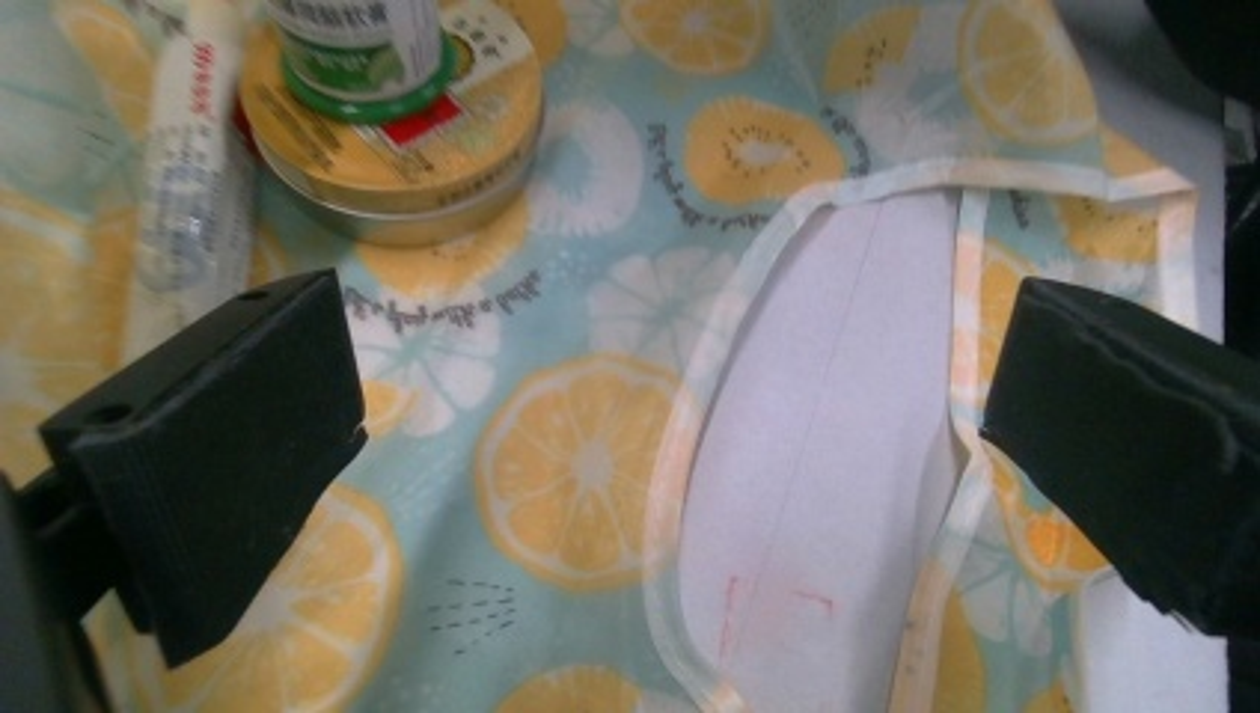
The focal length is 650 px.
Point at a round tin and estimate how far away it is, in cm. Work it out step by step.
Pixel: (405, 182)
Edge pixels: (259, 147), (542, 109)
Apparent span = sqrt((542 - 259)^2 + (147 - 109)^2) = 286 px
Physical span ≈ 6.4 cm
Depth = focal length * physical span / apparent span = 650 * 6.4 / 286 = 14.5 cm
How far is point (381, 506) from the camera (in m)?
0.136
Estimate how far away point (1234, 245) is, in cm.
20.3
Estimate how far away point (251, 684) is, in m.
0.119
